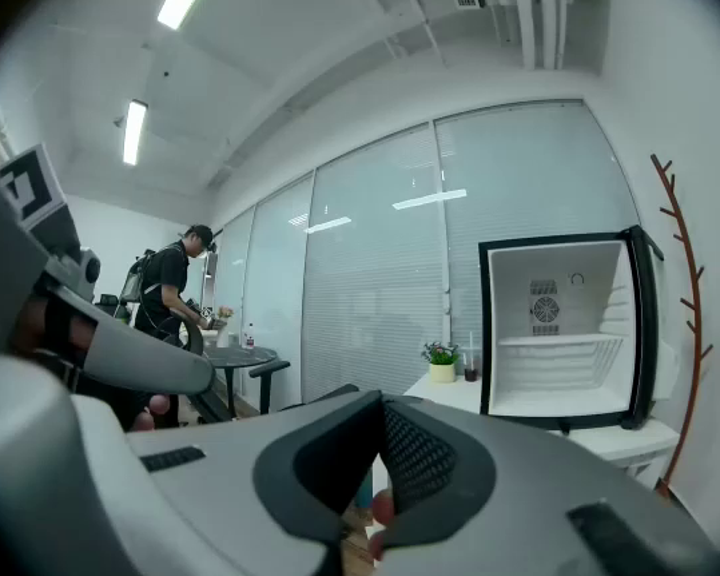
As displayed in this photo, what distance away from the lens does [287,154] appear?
2.118 metres

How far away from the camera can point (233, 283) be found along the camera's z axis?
248.8 cm

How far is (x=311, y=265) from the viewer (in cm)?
159.2

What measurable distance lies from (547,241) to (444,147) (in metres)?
1.068

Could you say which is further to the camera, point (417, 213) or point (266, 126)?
point (266, 126)

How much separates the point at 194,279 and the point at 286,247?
9.636 ft

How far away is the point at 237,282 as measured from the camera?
241.1cm

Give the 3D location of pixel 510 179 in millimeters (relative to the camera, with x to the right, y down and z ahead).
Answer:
(802, -593, 838)

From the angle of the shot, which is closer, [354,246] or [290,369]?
[354,246]

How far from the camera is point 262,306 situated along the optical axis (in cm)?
195.8

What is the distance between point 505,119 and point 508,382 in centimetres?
148.8

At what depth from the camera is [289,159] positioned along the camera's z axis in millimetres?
2075

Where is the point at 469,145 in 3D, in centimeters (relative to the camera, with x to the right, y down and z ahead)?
(65.9, -89.3, 98.5)

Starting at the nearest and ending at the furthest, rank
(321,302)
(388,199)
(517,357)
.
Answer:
(517,357) → (388,199) → (321,302)

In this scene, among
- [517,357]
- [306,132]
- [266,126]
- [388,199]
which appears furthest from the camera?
[266,126]

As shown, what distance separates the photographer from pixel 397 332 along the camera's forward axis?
1130 millimetres

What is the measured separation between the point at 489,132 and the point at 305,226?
61.40 inches

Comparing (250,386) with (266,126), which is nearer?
(250,386)

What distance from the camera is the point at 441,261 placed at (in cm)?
102.4

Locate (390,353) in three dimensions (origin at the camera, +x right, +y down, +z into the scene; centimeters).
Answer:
(17.6, 38.4, 113.3)

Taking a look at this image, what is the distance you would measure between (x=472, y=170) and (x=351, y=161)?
97.6 centimetres

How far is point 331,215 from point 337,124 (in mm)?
1068

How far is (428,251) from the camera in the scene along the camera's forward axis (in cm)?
107.7
